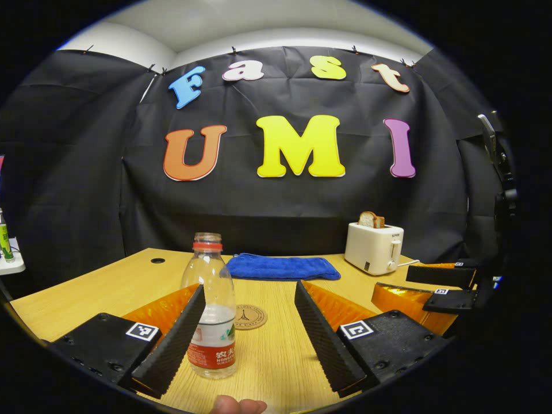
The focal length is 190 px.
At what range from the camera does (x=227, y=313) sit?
0.473 ft

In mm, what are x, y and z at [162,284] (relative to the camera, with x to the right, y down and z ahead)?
(-284, 229, 364)

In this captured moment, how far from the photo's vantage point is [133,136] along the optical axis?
0.638 metres

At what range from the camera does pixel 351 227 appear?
58.1cm

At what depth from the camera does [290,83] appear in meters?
0.635

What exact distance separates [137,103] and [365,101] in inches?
46.55

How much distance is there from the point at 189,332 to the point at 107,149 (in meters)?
0.939

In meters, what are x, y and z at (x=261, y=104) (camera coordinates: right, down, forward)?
(-0.043, -0.470, 0.634)

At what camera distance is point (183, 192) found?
0.628 meters

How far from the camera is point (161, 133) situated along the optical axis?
2.156ft

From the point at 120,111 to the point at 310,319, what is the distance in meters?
1.139

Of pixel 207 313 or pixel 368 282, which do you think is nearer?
pixel 207 313

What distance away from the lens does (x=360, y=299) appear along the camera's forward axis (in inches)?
13.11

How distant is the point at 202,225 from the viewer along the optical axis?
2.055 feet

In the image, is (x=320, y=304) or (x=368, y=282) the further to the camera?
(x=368, y=282)

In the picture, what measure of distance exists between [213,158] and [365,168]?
567mm

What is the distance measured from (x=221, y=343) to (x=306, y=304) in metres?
0.111

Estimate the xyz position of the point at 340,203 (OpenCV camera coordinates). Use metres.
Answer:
(0.226, -0.013, 0.619)

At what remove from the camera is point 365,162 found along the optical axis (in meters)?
0.615

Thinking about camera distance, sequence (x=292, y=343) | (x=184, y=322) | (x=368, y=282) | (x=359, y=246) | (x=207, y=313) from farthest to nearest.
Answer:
(x=359, y=246), (x=368, y=282), (x=292, y=343), (x=207, y=313), (x=184, y=322)

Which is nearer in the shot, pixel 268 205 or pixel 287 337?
pixel 287 337

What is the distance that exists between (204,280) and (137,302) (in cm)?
29.7

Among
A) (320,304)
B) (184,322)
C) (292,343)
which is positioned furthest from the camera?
(292,343)
